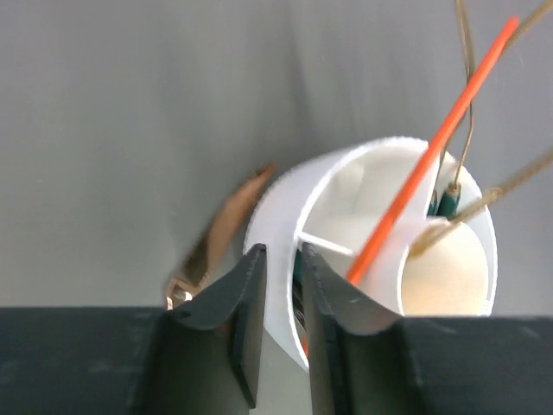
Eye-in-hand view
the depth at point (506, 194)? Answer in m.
around 0.366 meters

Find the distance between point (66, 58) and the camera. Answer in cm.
around 20.2 centimeters

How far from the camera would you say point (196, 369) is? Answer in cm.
around 5.1 centimeters

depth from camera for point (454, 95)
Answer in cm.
around 33.4 centimeters

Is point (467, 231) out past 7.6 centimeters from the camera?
yes

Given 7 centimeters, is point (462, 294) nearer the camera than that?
no

